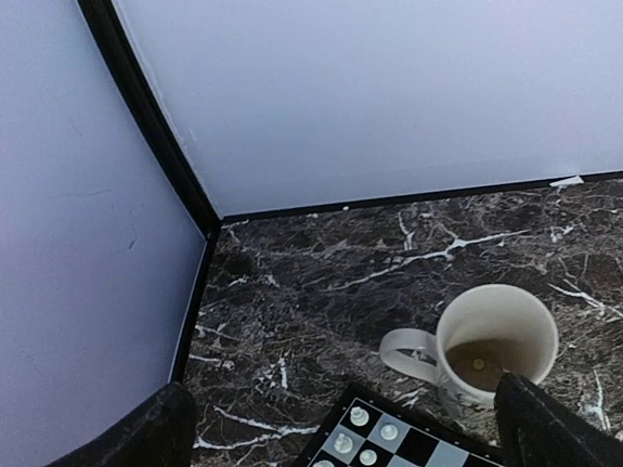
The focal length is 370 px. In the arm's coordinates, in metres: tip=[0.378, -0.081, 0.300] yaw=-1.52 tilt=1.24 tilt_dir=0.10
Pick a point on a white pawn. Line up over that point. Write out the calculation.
White pawn: pixel (358, 415)
Where the gripper would land: below the picture
Offset right in the picture ≈ -0.025 m
Offset up in the picture ≈ 0.065 m
Picture right, in the arm's axes = (cos(yaw), sin(yaw)) = (cos(-1.52), sin(-1.52)) = (0.051, -0.999)
Picture up, in the arm's axes = (-sin(yaw), cos(yaw)) = (0.999, 0.051)
Move = offset right × picture right + offset up × picture up = -0.025 × (0.051, -0.999) + 0.065 × (0.999, 0.051) = (0.064, 0.028) m
Target = tip + move = (0.378, -0.081) + (0.064, 0.028) = (0.442, -0.053) m
Length of the move = √(0.064² + 0.028²) = 0.070 m
Lined up already (within 0.02 m)? 0.070 ≥ 0.02, so no
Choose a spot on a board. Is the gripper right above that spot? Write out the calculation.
Board: pixel (419, 444)
Where the gripper would land: below the picture
Offset right in the picture ≈ 0.032 m
Offset up in the picture ≈ 0.033 m
Picture right, in the arm's axes = (cos(yaw), sin(yaw)) = (cos(-1.52), sin(-1.52)) = (0.051, -0.999)
Picture up, in the arm's axes = (-sin(yaw), cos(yaw)) = (0.999, 0.051)
Move = offset right × picture right + offset up × picture up = 0.032 × (0.051, -0.999) + 0.033 × (0.999, 0.051) = (0.035, -0.030) m
Target = tip + move = (0.378, -0.081) + (0.035, -0.030) = (0.413, -0.111) m
Length of the move = √(0.035² + (-0.030)²) = 0.046 m
Lined up (within 0.02 m)? 0.046 ≥ 0.02, so no
